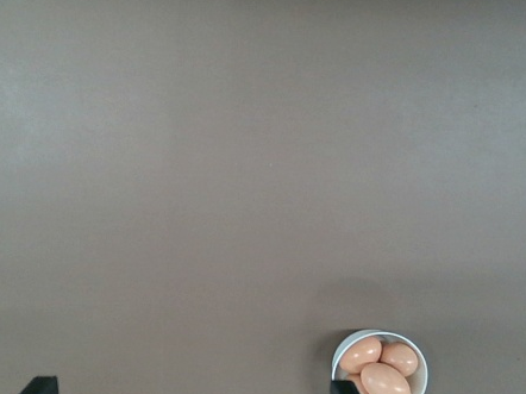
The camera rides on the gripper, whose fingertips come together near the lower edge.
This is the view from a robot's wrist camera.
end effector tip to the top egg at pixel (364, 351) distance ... 17.6 inches.
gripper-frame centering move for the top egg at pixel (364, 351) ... Right: 7.1 inches and down: 5.7 inches.
